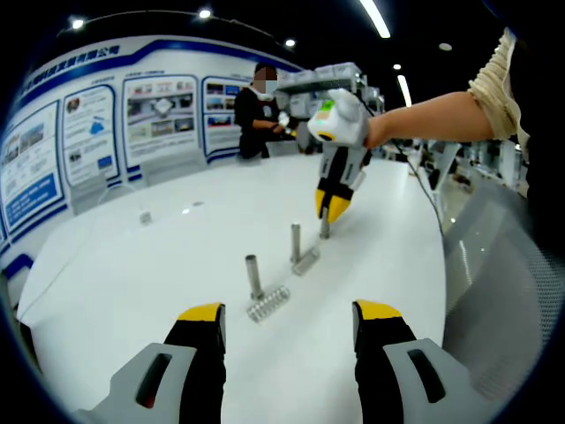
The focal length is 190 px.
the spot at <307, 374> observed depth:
117mm.
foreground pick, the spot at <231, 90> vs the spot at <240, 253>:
The spot at <240, 253>.
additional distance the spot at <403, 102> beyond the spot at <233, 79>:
1565mm.
